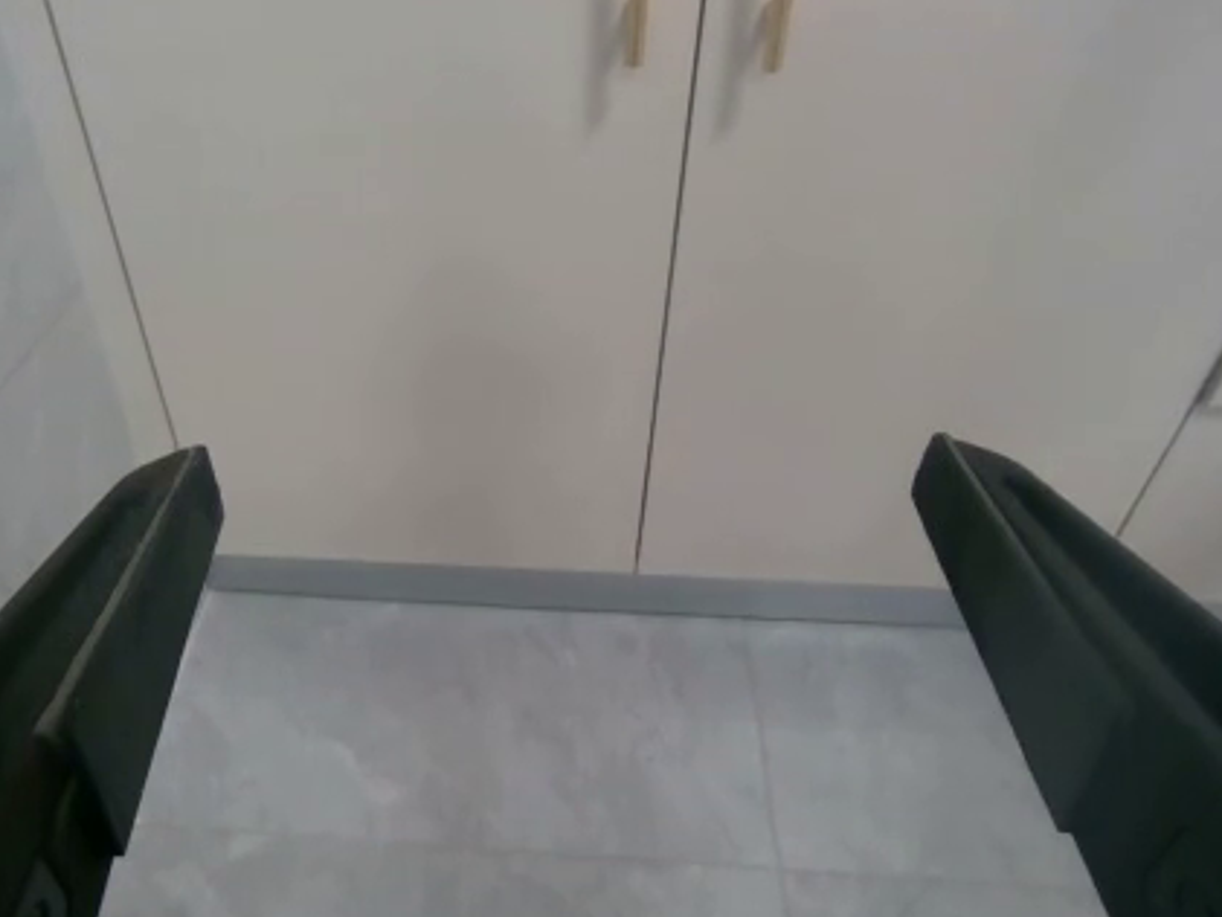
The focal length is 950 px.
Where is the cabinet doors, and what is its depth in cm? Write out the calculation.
Position in the image: (419, 245)
Opposite edges: (132, 277), (666, 277)
Span in the image = 666 - 132 = 534 px
Real span ≈ 40.6 cm
Distance = focal length * real span / span in the image = 950 * 40.6 / 534 = 72.2 cm
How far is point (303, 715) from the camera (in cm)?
94.4
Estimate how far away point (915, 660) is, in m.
0.986
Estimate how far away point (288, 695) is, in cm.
96.3
